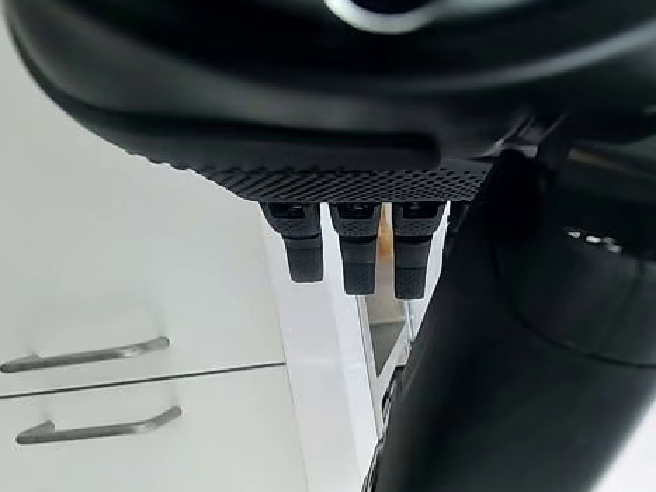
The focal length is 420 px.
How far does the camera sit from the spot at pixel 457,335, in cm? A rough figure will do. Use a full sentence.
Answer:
Along the camera's viewing axis, the spot at pixel 457,335 is 7 cm out.
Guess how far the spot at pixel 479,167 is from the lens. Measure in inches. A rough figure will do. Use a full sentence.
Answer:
The spot at pixel 479,167 is at a depth of 3 in.
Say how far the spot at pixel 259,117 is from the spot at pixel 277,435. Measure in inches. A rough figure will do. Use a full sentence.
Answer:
distance from the spot at pixel 259,117 to the spot at pixel 277,435 is roughly 13 in
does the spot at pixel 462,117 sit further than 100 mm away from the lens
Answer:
no
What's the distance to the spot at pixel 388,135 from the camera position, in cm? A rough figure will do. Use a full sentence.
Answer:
Seen from the camera, the spot at pixel 388,135 lies at a depth of 6 cm.
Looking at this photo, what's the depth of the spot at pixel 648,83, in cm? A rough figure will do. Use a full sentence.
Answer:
In camera coordinates, the spot at pixel 648,83 has a depth of 5 cm.
